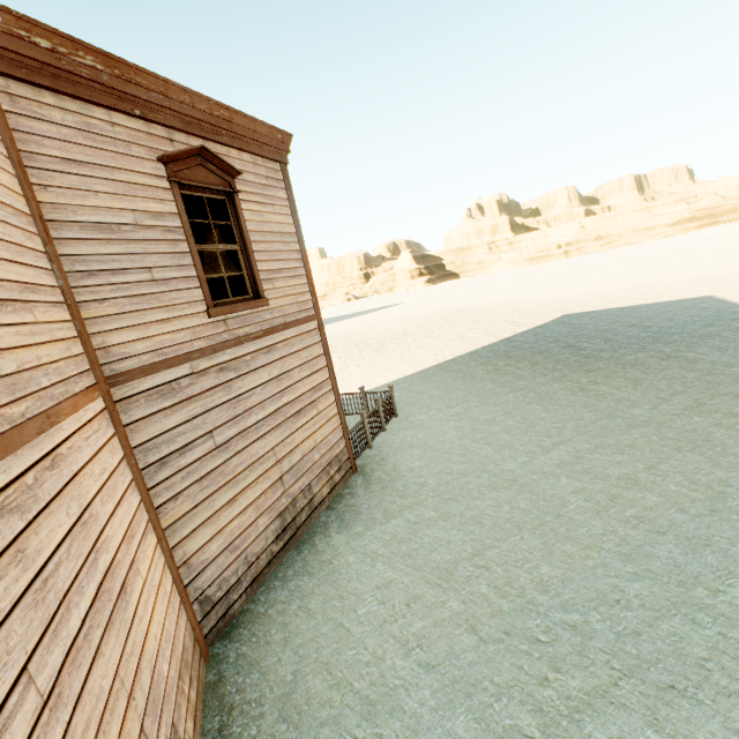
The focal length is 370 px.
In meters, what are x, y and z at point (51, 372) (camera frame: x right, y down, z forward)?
(-2.55, 0.02, 2.96)

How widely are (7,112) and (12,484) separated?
11.5ft

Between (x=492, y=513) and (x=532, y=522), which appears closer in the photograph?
(x=532, y=522)

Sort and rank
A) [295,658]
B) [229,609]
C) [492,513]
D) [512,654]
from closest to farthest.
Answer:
[512,654], [295,658], [229,609], [492,513]

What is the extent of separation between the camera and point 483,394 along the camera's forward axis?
1175 cm

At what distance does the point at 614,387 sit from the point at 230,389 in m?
10.0

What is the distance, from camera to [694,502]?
555 centimetres

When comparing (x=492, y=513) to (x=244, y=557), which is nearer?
(x=244, y=557)

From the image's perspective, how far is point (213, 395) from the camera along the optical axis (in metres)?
5.18

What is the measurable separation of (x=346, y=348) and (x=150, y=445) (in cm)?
2167

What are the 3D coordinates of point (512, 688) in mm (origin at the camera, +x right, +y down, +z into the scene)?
(1419, 3178, 3678)

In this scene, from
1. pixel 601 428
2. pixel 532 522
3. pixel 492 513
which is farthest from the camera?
pixel 601 428

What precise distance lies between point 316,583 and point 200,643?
5.35ft

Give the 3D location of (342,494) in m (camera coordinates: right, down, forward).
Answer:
(-0.57, 2.62, 7.73)

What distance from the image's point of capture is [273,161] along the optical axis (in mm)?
6781

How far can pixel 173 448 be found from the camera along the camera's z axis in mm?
4586

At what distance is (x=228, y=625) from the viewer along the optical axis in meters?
5.09

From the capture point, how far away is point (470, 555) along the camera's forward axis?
543cm

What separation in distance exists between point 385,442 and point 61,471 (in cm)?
762

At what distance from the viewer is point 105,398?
3.81 meters

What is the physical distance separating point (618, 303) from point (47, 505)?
2604 cm

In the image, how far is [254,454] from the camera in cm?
579

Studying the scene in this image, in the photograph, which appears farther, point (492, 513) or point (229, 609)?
point (492, 513)
